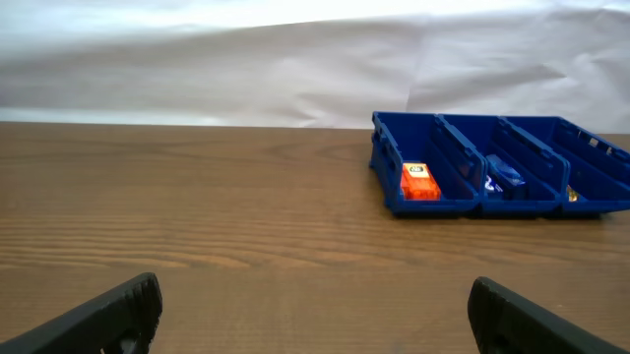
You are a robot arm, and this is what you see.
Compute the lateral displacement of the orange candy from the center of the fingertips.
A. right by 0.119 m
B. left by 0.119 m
A. right by 0.119 m
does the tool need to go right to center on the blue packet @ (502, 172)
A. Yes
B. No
A. Yes
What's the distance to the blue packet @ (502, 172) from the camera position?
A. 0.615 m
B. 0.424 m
B. 0.424 m
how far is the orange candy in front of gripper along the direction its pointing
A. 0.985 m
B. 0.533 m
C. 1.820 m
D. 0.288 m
D. 0.288 m
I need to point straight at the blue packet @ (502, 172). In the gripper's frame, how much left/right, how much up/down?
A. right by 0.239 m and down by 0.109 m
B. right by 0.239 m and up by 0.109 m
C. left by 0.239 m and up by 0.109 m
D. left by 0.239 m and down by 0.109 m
A. right by 0.239 m and down by 0.109 m
